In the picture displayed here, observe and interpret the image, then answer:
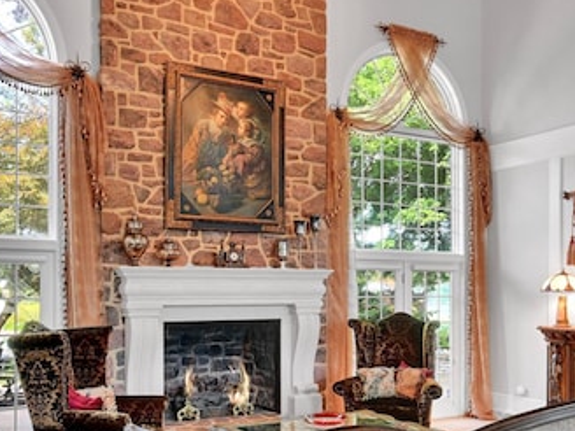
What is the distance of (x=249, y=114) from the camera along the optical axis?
652cm

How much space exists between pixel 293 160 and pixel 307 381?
2.10 meters

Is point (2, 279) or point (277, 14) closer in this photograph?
point (2, 279)

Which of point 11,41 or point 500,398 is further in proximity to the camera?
point 500,398

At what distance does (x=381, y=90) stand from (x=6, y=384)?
4633 mm

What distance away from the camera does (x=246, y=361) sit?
668cm

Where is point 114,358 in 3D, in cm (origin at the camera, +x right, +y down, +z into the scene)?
(-142, 118, 568)

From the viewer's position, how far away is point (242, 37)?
6.61m

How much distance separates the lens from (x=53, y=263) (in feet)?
18.6

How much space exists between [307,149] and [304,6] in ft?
4.51

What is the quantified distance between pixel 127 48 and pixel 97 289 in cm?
203

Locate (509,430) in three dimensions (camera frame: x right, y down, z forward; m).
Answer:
(0.70, 0.67, 2.10)

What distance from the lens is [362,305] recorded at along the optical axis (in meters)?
7.09

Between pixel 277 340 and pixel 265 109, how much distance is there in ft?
7.06

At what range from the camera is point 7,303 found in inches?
216

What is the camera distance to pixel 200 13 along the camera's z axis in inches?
253

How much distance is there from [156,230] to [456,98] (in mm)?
3849

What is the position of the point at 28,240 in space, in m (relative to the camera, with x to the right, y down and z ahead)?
(-2.04, 0.21, 5.57)

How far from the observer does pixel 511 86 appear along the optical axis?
25.1ft

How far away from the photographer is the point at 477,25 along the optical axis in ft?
26.7

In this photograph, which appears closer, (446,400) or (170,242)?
(170,242)
